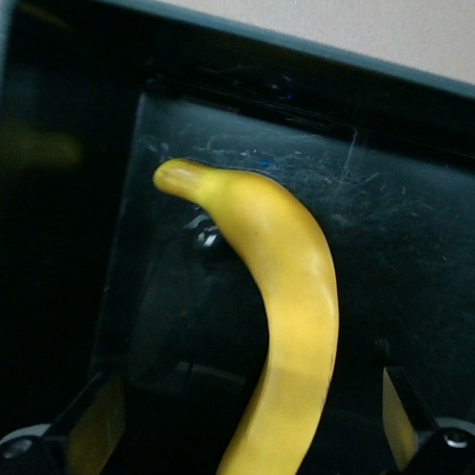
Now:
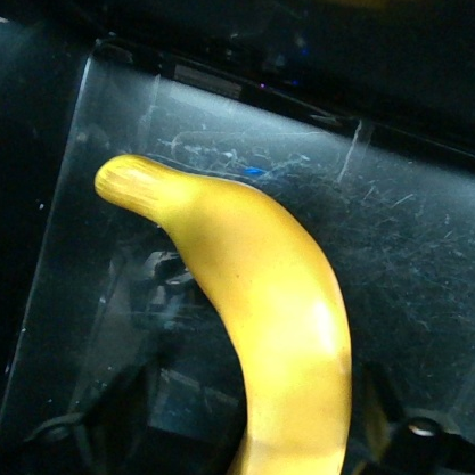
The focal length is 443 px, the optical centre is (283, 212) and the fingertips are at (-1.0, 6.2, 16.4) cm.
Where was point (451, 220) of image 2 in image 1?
[406, 190]
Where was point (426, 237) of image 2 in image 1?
[389, 204]
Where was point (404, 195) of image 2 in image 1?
[371, 174]
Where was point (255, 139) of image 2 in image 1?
[262, 142]
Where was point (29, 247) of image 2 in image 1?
[108, 228]
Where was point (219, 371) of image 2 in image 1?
[246, 311]
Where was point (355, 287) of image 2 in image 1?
[341, 243]
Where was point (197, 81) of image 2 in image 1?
[220, 104]
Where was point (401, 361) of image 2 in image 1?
[378, 296]
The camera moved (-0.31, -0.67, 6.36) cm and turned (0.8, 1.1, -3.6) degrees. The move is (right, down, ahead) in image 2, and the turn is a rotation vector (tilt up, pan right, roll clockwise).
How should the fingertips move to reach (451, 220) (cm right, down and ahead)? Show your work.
Match in image 1: (406, 190)
Lens distortion: small
With the camera's turn undone = (406, 190) rotated by (-0.8, -1.1, 3.6) degrees = (398, 204)
Disparity in x = 398 − 451 = -53 px
Pixels from centre = 398 − 283 = 115 px
Depth = (focal length × move right − pixels from centre × move ahead) ÷ disparity = (443 × (-0.31) − 115 × 6.36) ÷ (-53) = (-137.33 − 731.4) ÷ (-53) = -868.73 ÷ (-53) = 16.4 cm
Right of the camera = (x − centre x) × depth ÷ focal length = (451 − 283) × 16.4 ÷ 443 = 6.2 cm
Down from the camera = (y − centre y) × depth ÷ focal length = (220 − 212) × 16.4 ÷ 443 = 0.3 cm
From the fingertips = (right, down, depth) − fingertips = (6.2, 0.3, 16.4) − (-1.0, 6.2, 16.4) = (7.2, -5.9, 0.0) cm
Would the fingertips close on that exact spot? no
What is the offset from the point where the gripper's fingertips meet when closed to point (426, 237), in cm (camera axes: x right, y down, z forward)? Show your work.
Match in image 1: (389, 204)
Lens distortion: small
With the camera's turn undone = (389, 204) rotated by (-0.8, -1.1, 3.6) degrees = (380, 217)
Disparity in x = 380 − 426 = -46 px
Pixels from centre = 380 − 283 = 97 px
Depth = (focal length × move right − pixels from centre × move ahead) ÷ disparity = (443 × (-0.31) − 97 × 6.36) ÷ (-46) = (-137.33 − 616.92) ÷ (-46) = -754.25 ÷ (-46) = 16.4 cm
Right of the camera = (x − centre x) × depth ÷ focal length = (426 − 283) × 16.4 ÷ 443 = 5.3 cm
Down from the camera = (y − centre y) × depth ÷ focal length = (237 − 212) × 16.4 ÷ 443 = 0.9 cm
From the fingertips = (right, down, depth) − fingertips = (5.3, 0.9, 16.4) − (-1.0, 6.2, 16.4) = (6.3, -5.3, 0.0) cm
Would the fingertips close on that exact spot? no
